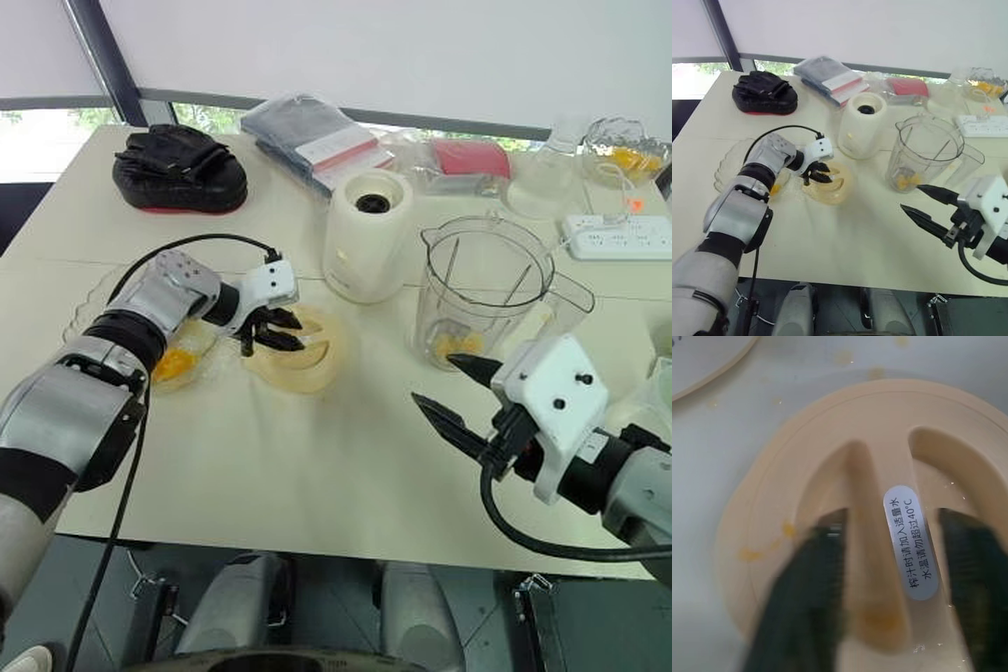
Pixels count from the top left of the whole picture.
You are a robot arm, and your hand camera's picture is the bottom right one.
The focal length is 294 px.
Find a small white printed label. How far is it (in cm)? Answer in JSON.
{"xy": [910, 542], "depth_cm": 9.6}
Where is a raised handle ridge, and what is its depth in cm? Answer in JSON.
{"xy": [883, 465], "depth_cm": 10.7}
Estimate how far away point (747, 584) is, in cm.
9.7
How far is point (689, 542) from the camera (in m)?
0.12
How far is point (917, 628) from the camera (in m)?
0.09
